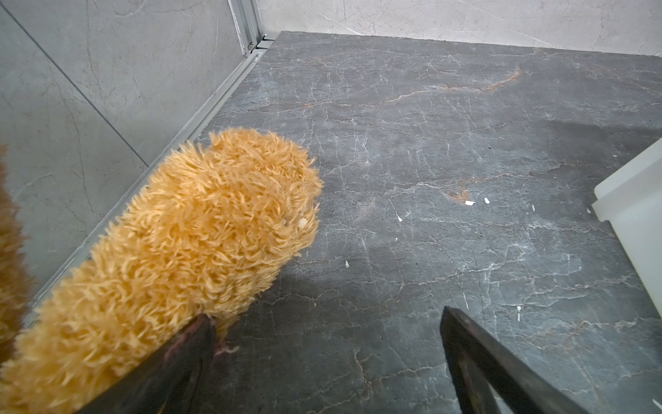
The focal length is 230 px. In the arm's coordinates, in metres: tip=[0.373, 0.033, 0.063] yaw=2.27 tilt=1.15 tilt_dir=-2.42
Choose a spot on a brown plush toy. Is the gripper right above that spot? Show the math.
Brown plush toy: pixel (200, 229)
Spot straight below the gripper: (334, 350)
Error right in the image ≈ -0.048 m
Error up in the image ≈ 0.026 m
Image right, in the arm's axes = (cos(yaw), sin(yaw)) = (cos(2.27), sin(2.27)) = (-0.644, 0.765)
Image up, in the arm's axes = (-sin(yaw), cos(yaw)) = (-0.765, -0.644)
Move = error right × image right + error up × image up = -0.048 × (-0.644, 0.765) + 0.026 × (-0.765, -0.644) = (0.011, -0.053) m
Target = tip + move = (0.373, 0.033) + (0.011, -0.053) = (0.384, -0.020) m
Distance to move = √(0.011² + (-0.053)²) = 0.054 m
Lined up (within 0.02 m)? 0.054 ≥ 0.02, so no
